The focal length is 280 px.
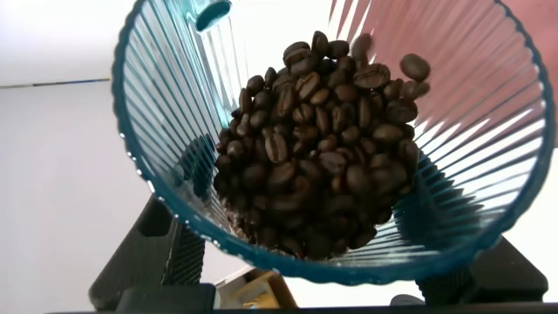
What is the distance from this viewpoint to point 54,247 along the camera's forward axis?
0.384 meters

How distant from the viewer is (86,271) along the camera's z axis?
375 millimetres

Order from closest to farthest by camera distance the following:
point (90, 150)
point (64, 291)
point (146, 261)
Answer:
1. point (146, 261)
2. point (64, 291)
3. point (90, 150)

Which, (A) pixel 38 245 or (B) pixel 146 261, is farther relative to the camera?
(A) pixel 38 245

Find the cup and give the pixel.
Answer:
(157,104)

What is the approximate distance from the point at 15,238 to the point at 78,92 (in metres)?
0.245

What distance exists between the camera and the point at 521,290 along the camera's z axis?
0.064 meters

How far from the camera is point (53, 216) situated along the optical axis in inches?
15.74

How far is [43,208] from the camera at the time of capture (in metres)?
0.405

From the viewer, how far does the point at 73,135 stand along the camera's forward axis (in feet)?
1.469

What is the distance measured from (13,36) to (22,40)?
10 millimetres

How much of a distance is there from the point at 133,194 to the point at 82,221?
0.075 m

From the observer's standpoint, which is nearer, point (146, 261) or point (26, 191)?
point (146, 261)

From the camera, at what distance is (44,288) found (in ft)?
1.187

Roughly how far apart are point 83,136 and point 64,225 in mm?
141

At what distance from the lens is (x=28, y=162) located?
430mm

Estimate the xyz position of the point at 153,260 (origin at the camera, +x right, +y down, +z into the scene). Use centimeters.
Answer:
(-3.1, 2.7, 7.2)

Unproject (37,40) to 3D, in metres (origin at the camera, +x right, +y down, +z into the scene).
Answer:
(-0.342, -0.167, 0.403)

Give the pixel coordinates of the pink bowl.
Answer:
(527,23)
